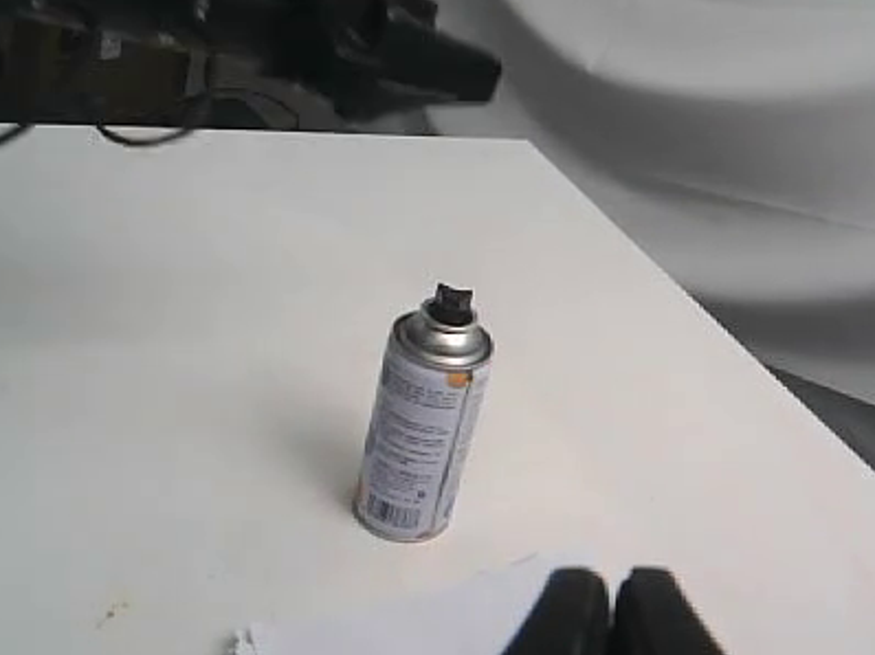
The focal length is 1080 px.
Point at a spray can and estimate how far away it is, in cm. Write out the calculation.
Position in the image: (434, 376)
Endpoints: (376, 403), (472, 424)
Size in pixels = sqrt((472 - 376)**2 + (424 - 403)**2) = 98 px
True size ~ 5.4 cm
Depth = focal length * true size / size in pixels = 1080 * 5.4 / 98 = 59.5 cm
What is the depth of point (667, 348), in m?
0.91
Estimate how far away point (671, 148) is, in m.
1.32
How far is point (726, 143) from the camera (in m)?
1.25
